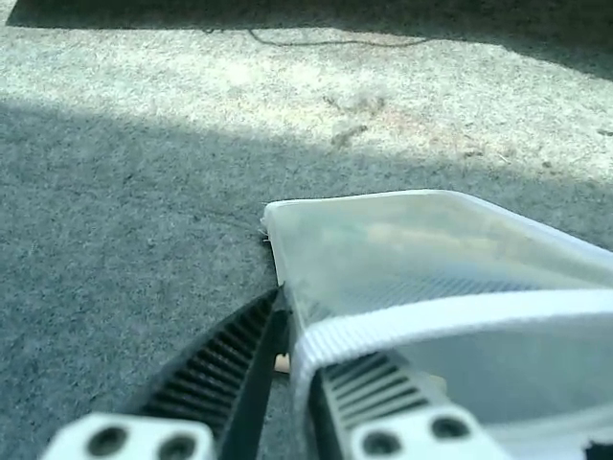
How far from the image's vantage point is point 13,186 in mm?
349

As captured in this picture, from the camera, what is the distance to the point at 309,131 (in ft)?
1.12

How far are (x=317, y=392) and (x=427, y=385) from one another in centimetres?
2.4

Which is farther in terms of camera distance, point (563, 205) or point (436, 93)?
point (436, 93)

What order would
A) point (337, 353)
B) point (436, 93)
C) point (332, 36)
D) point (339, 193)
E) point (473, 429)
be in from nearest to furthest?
point (473, 429) → point (337, 353) → point (339, 193) → point (436, 93) → point (332, 36)

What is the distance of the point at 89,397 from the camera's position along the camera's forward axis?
0.27 m

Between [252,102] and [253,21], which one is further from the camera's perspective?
[253,21]

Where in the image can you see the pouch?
[431, 260]

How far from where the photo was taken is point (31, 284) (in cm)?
31.0

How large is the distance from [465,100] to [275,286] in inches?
8.06

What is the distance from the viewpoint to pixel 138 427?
0.242 ft

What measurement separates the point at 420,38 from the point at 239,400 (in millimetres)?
360

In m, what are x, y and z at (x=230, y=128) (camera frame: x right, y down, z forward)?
(-0.061, -0.081, 0.350)

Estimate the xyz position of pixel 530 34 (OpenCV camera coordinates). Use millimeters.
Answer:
(184, -161, 358)

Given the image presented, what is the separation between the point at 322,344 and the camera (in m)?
0.10

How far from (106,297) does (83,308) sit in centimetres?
1.7

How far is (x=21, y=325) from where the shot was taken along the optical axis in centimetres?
29.7

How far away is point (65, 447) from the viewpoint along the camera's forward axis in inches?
2.71
